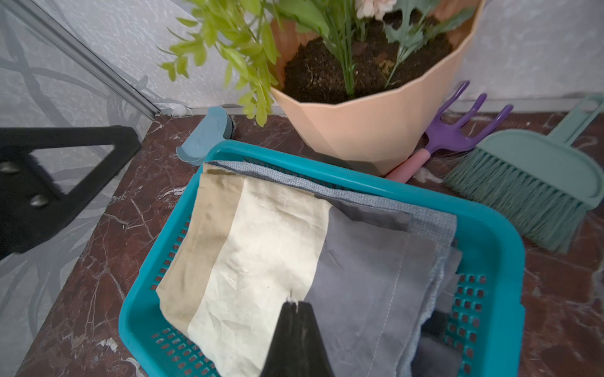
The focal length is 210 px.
What lateral and vertical jog brings the TCP onto the line toward the purple rake at pixel (x=457, y=130) in metres? No need to be exact. Answer in a sentence. Pointing the fingers straight at the purple rake at pixel (x=457, y=130) calls for a shift of 0.23 meters right and 0.02 meters up.
In the left-right direction, how far is the pillowcase at pixel (x=271, y=245) from the fingers in metres? No need to be exact. Answer in a sentence. I need to move sideways to line up with the pillowcase at pixel (x=271, y=245), and the move is 0.03 meters left.
Nearest to the fingers out of the basket at pixel (x=503, y=248) and the green brush at pixel (x=539, y=183)? Answer in a sentence. If you compare the basket at pixel (x=503, y=248) and the green brush at pixel (x=539, y=183), the one nearest the gripper jaws is the basket.
